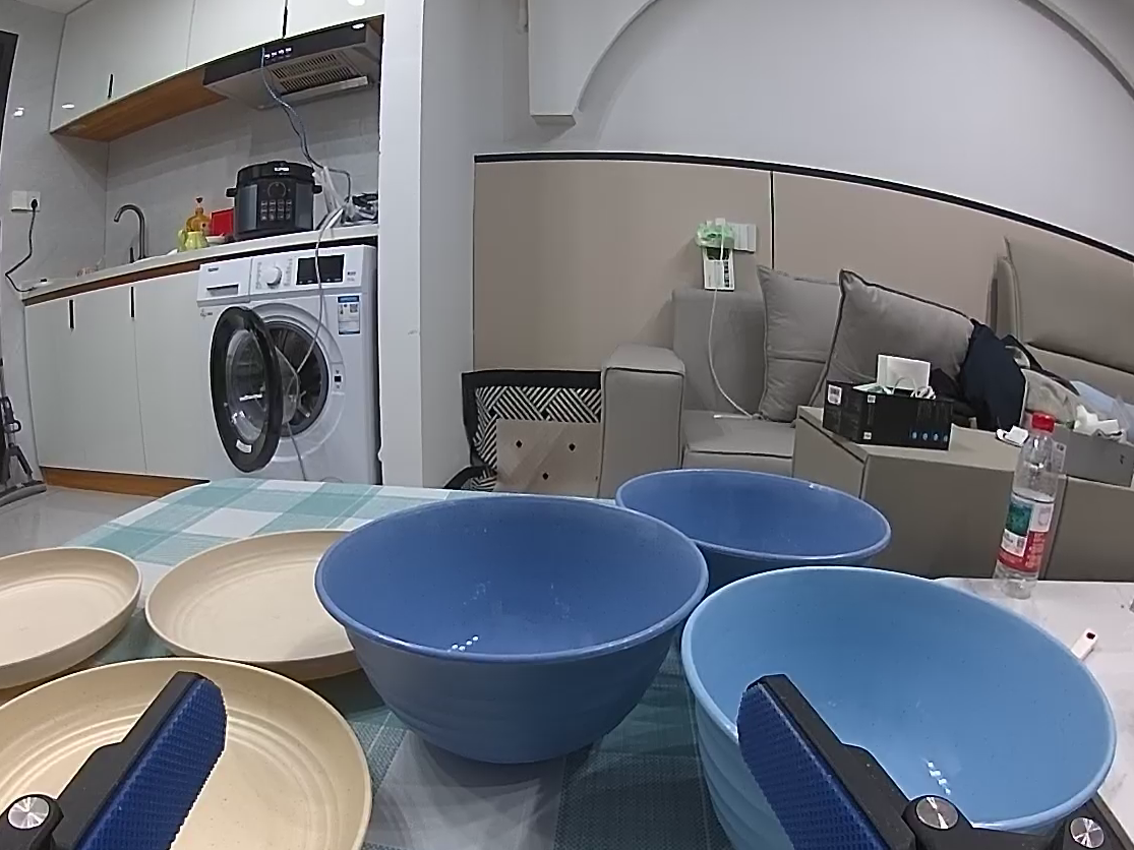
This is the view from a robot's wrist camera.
Between the dark bowl seen at 510,617 and the lighter bowl seen at 901,719, the one that comes first in depth is the lighter bowl.
From the image, the width of the dark bowl seen at 510,617 is estimated at 11.8 centimeters.
